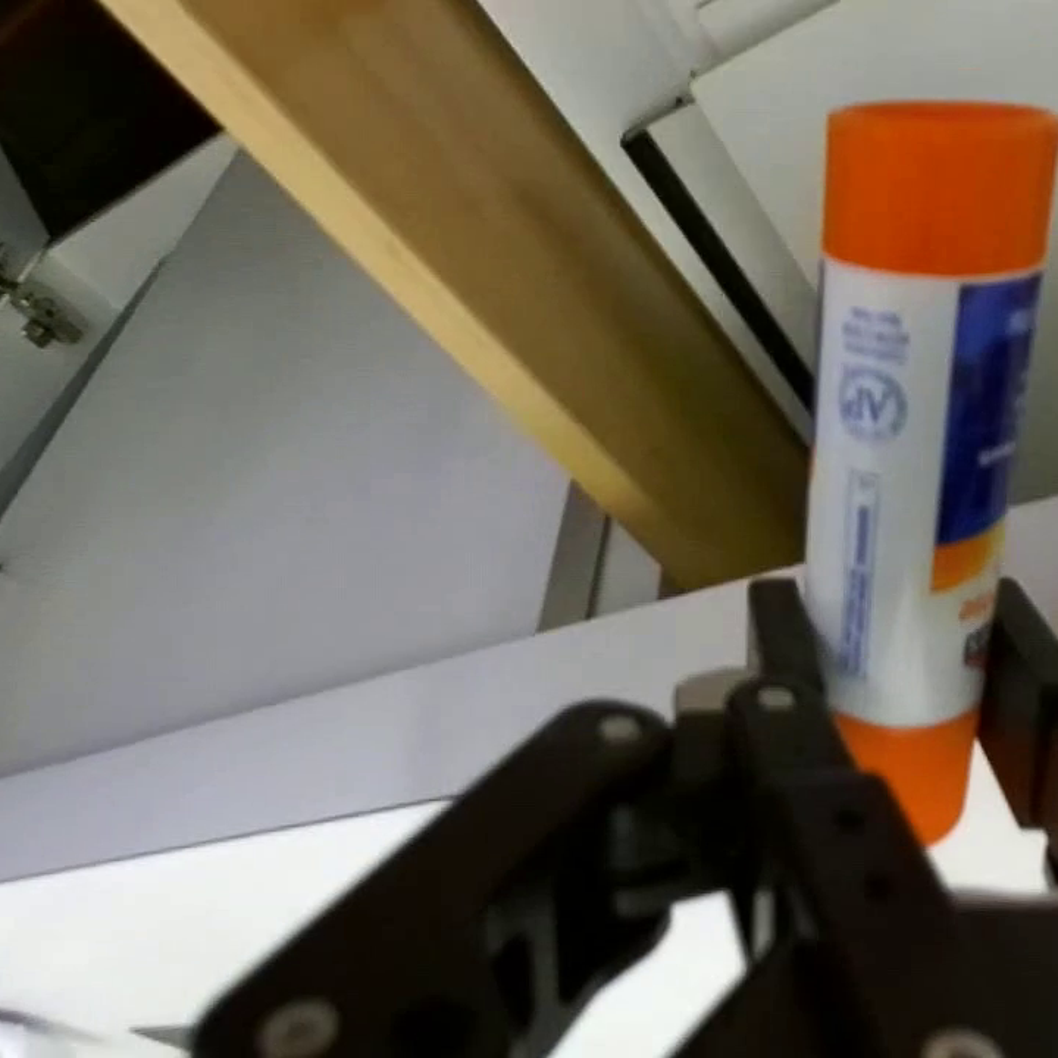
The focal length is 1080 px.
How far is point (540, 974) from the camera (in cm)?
10.2
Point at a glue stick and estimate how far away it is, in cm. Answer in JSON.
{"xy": [941, 166], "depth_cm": 11.3}
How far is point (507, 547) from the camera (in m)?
0.321
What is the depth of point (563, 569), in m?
0.304
